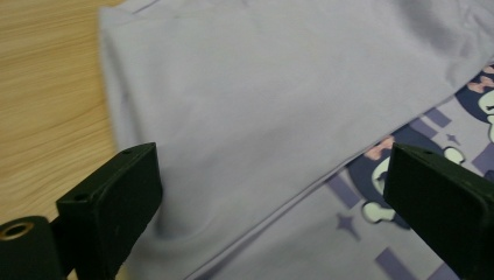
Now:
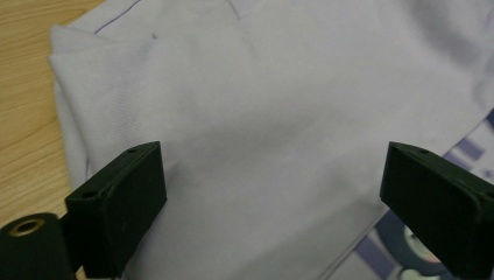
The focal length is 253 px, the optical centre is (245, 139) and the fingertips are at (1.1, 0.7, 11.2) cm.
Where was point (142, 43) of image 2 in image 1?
[170, 21]
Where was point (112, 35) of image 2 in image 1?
[147, 15]
